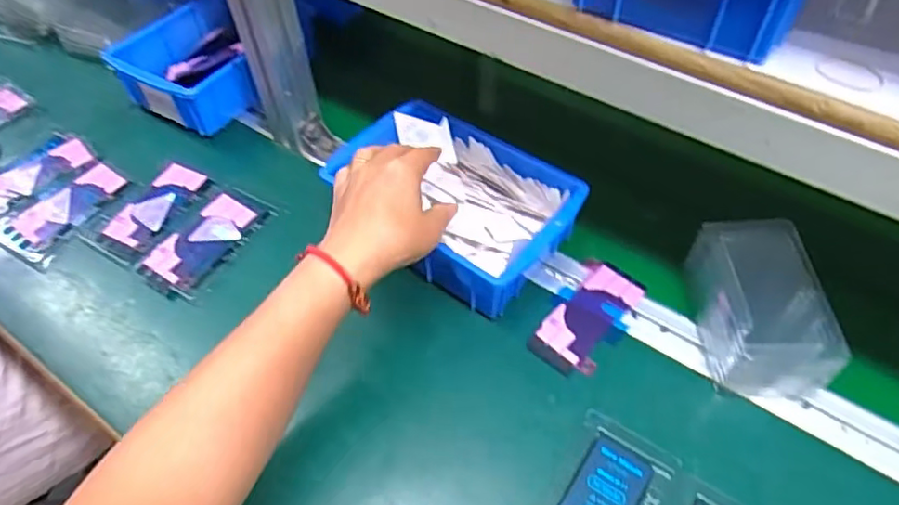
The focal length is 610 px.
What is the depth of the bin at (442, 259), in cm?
54.3
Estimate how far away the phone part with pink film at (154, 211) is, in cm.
58.6
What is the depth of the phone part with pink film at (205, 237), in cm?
56.1
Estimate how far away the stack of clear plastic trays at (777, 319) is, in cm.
48.1
